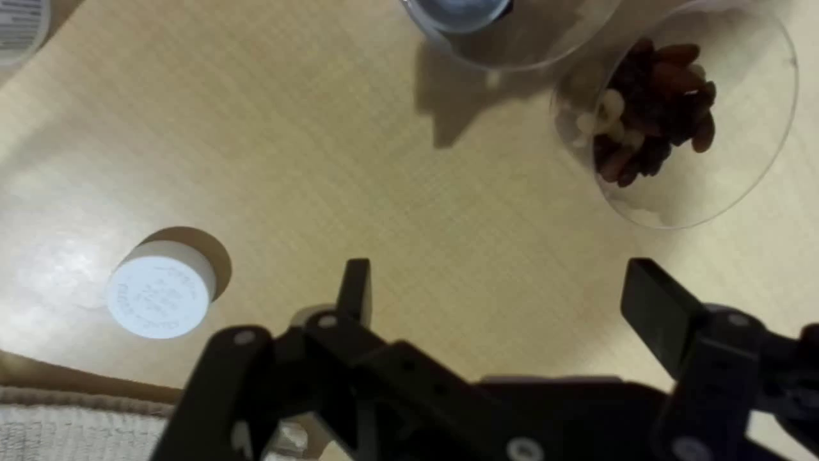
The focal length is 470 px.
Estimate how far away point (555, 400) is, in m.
0.091
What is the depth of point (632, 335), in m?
0.306
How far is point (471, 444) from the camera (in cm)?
7.1
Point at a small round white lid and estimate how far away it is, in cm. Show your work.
Pixel: (160, 290)
Endpoints: (138, 335), (183, 244)
Size in the image = √((183 - 138)² + (335 - 244)²) = 102 px
Physical size ≈ 4.7 cm
Distance = focal length × physical size / size in the image = 470 × 4.7 / 102 = 21.7 cm
